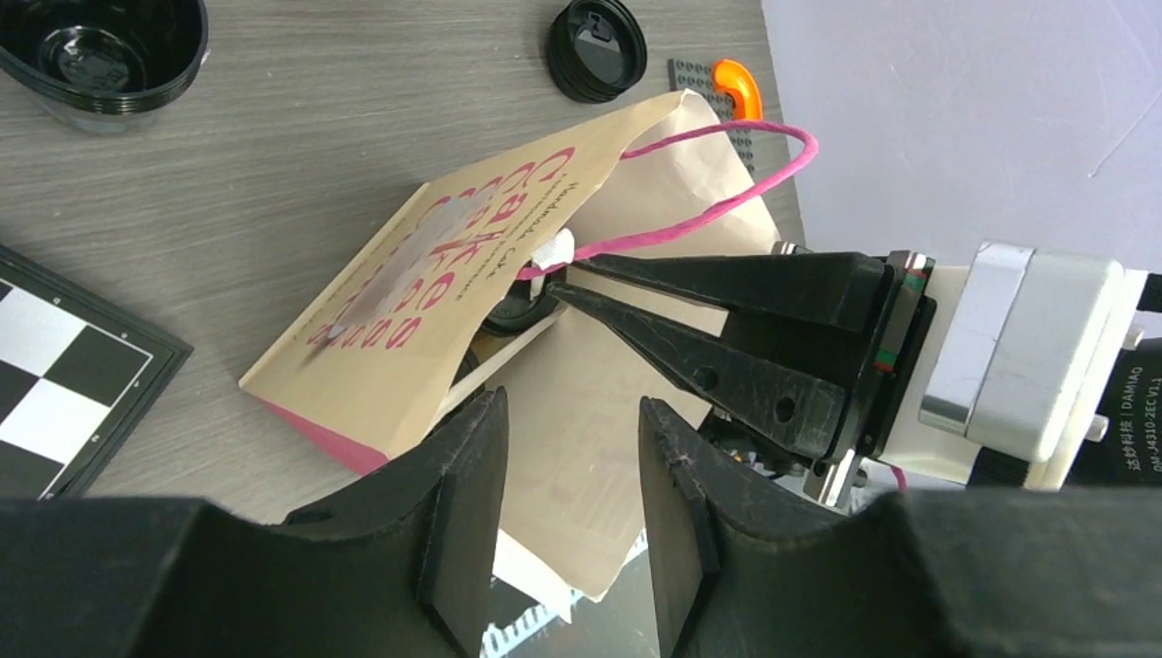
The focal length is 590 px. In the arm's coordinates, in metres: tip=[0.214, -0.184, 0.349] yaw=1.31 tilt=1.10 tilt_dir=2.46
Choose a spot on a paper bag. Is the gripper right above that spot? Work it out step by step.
Paper bag: pixel (352, 380)
Where the gripper would land: (276, 387)
Offset right in the image ≈ -0.009 m (measured in the arm's xy plane; from this camera angle, the point appears right of the landing spot)
Offset up in the image ≈ 0.006 m
Image right, in the arm's axes = (cos(yaw), sin(yaw)) = (cos(1.31), sin(1.31)) = (0.258, 0.966)
Image up, in the arm's axes = (-sin(yaw), cos(yaw)) = (-0.966, 0.258)
Move = offset right * image right + offset up * image up = -0.009 * (0.258, 0.966) + 0.006 * (-0.966, 0.258) = (-0.008, -0.007) m
New position = tip + move = (0.214, -0.184) + (-0.008, -0.007) = (0.206, -0.191) m
Distance to move = sqrt((-0.008)^2 + (-0.007)^2) = 0.011 m
Lined up (within 0.02 m)? 0.011 < 0.02, so yes
